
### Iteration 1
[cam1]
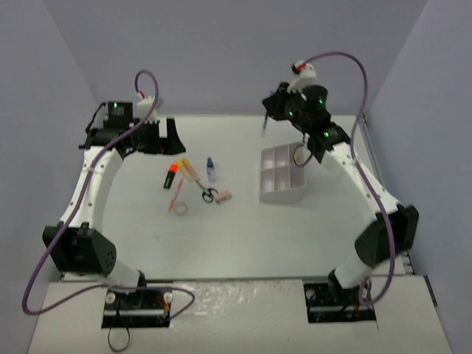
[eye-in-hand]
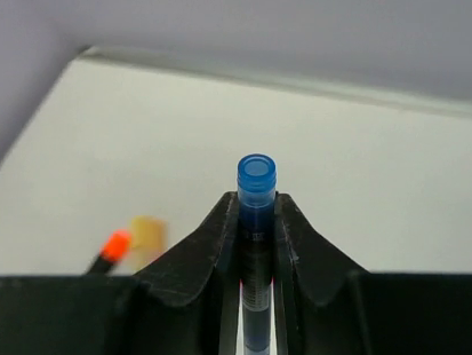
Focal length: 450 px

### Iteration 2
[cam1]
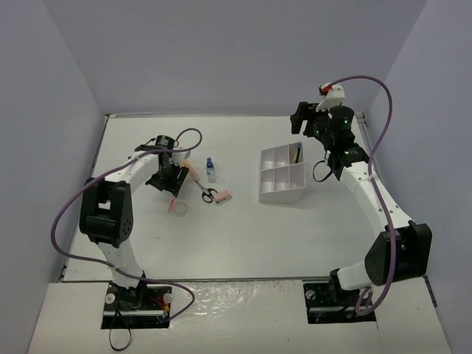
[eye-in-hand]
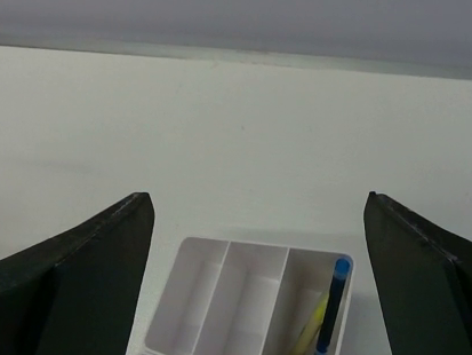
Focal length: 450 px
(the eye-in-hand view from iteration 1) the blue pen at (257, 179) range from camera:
11.2 cm.

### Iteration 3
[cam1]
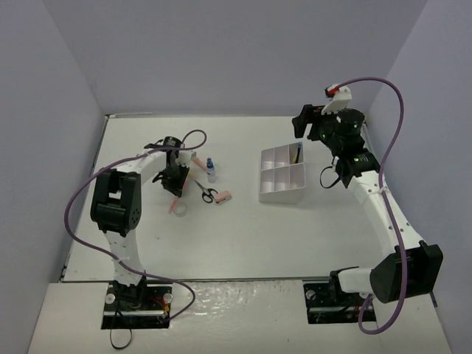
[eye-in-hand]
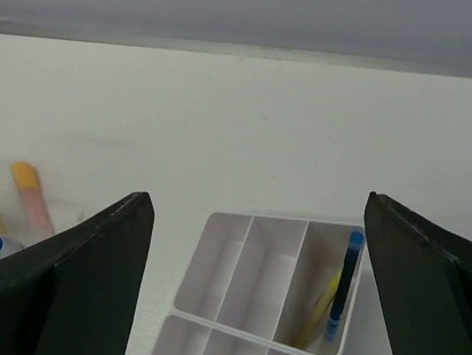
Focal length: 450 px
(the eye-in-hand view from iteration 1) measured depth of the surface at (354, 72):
58.4 cm.
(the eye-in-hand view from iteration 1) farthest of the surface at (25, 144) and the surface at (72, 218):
The surface at (25, 144).
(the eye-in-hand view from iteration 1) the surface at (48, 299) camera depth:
3.4 cm.
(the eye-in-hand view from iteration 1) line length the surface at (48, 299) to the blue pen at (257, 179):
8.0 cm.
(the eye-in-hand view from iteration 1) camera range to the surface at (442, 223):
46.8 cm.
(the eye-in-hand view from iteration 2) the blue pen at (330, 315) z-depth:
32.7 cm.
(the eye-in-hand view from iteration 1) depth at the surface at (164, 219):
59.6 cm.
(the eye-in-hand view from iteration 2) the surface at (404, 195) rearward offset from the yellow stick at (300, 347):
8.0 cm.
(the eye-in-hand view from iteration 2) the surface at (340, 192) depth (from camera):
45.8 cm.
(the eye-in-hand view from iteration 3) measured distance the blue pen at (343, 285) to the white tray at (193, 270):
13.6 cm.
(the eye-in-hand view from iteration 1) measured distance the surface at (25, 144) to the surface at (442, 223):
65.4 cm.
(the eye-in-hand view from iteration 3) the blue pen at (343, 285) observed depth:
35.7 cm.
